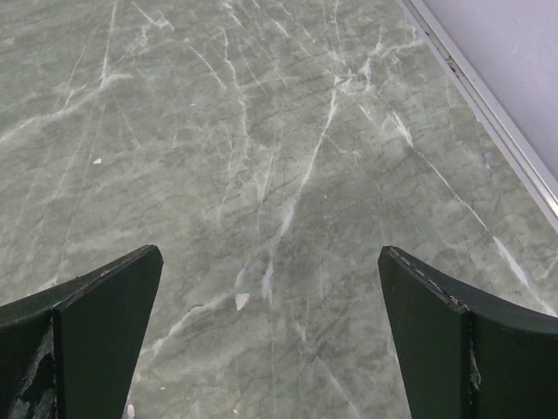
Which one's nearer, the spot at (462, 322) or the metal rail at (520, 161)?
The spot at (462, 322)
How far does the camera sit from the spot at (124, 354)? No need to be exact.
118 mm
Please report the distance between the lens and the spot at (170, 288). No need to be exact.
210 mm
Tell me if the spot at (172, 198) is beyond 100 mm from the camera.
Yes
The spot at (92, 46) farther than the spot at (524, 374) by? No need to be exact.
241 mm
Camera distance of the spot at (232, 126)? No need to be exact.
265 mm
